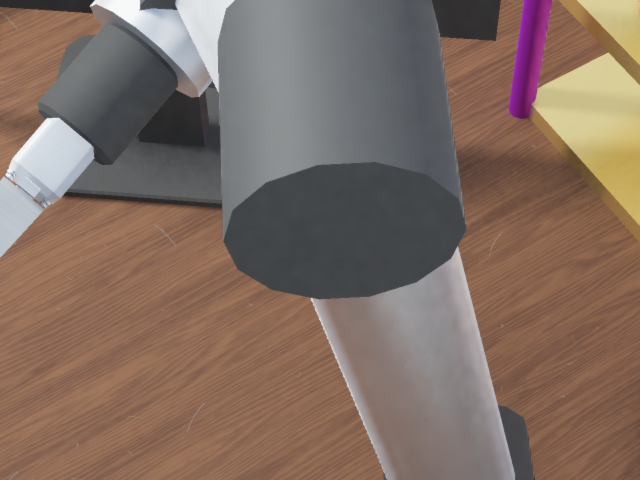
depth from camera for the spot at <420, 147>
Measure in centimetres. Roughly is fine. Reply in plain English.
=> The depth is 59 cm.
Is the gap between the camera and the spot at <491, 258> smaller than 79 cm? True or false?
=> false
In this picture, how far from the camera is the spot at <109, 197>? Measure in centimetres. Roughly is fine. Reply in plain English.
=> 123 cm.
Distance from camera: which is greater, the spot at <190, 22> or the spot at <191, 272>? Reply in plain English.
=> The spot at <191, 272> is further.
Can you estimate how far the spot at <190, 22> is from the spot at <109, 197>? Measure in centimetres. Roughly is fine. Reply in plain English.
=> ~50 cm
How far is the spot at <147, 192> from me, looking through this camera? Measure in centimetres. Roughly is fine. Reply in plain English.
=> Roughly 123 cm from the viewpoint.
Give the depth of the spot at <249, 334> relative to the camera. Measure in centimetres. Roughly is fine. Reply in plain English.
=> It's 116 cm away.
